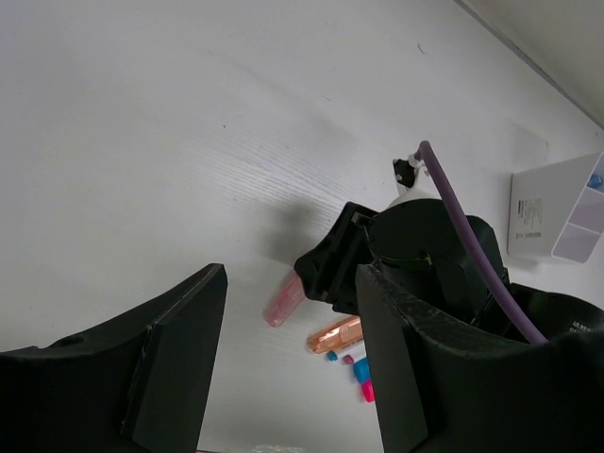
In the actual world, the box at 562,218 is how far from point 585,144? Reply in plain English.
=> Best guess: 12.3 inches.
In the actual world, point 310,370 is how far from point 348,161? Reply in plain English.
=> Best guess: 10.2 inches.
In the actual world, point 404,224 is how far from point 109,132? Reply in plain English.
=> Best guess: 11.5 inches.
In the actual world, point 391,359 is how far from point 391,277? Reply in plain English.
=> Best guess: 5.5 inches.
